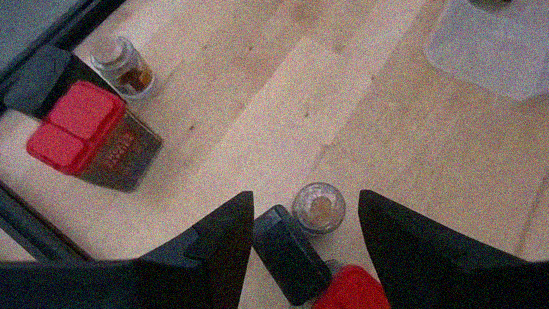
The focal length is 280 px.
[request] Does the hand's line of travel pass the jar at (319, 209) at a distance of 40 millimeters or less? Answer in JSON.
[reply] {"result": false}
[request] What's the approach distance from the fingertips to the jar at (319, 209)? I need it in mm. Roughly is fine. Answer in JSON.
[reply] {"result_mm": 82}
